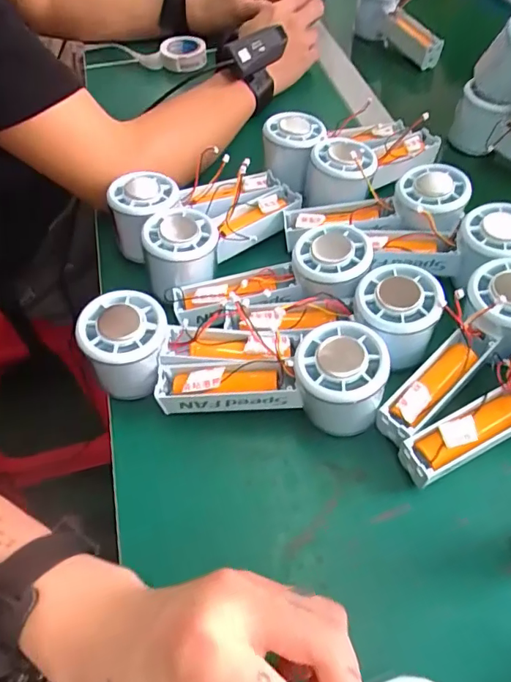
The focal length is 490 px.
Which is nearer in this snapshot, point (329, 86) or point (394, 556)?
point (394, 556)

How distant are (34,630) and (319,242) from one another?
11.18 inches

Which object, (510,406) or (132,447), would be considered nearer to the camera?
(510,406)

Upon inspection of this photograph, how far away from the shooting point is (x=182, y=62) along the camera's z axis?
0.613 metres

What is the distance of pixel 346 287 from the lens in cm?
34.5

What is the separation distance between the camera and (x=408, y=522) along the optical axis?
0.302 meters

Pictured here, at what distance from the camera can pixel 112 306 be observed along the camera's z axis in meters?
0.330

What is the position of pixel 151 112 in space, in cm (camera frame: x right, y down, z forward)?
(-9.9, -21.9, 46.9)

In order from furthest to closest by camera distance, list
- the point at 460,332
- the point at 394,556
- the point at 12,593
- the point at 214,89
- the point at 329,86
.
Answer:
the point at 329,86 > the point at 214,89 > the point at 460,332 > the point at 394,556 > the point at 12,593

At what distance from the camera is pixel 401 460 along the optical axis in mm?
315

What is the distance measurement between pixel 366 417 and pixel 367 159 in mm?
228

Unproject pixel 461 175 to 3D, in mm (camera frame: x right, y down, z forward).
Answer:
(162, -130, 383)

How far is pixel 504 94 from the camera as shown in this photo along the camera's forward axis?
0.467 metres

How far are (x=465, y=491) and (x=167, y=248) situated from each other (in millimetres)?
261

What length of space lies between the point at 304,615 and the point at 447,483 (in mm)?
152

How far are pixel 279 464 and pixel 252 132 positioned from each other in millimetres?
406

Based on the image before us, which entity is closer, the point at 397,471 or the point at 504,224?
the point at 397,471

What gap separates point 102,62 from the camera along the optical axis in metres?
0.648

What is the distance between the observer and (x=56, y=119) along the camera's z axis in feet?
1.244

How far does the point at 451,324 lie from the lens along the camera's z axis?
333mm

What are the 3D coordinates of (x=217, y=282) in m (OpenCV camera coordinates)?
(-0.030, -0.045, 0.378)

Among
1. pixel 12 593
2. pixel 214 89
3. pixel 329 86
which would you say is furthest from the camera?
pixel 329 86

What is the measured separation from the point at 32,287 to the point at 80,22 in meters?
0.394
